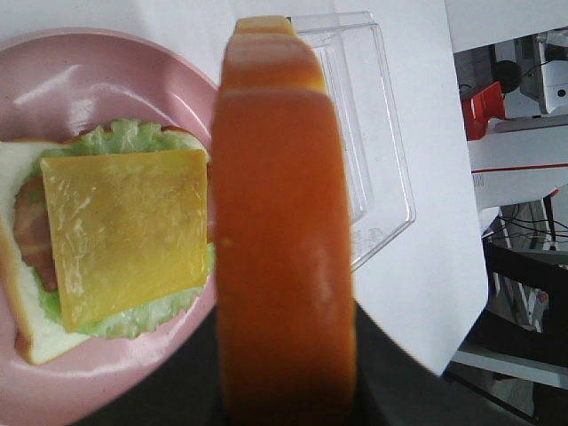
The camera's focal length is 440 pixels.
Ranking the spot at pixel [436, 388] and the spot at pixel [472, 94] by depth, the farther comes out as the spot at pixel [472, 94].
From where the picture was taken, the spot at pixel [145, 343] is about 26 cm away.
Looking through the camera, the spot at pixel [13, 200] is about 20 cm away.
